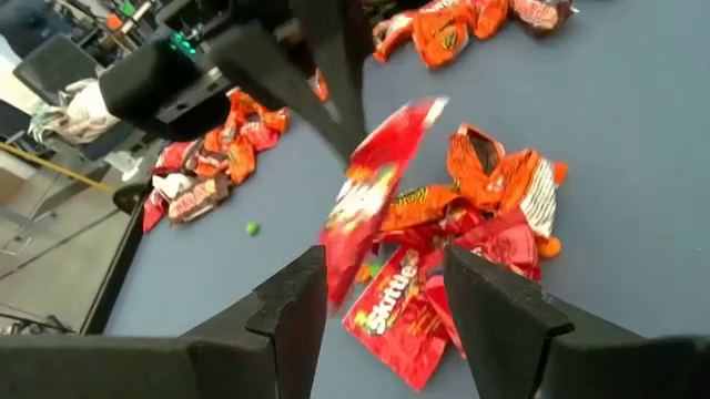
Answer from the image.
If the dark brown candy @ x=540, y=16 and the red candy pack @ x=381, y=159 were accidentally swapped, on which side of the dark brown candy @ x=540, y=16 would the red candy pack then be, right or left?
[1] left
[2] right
[2] right

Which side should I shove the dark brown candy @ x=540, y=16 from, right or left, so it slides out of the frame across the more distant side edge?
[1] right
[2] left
[1] right

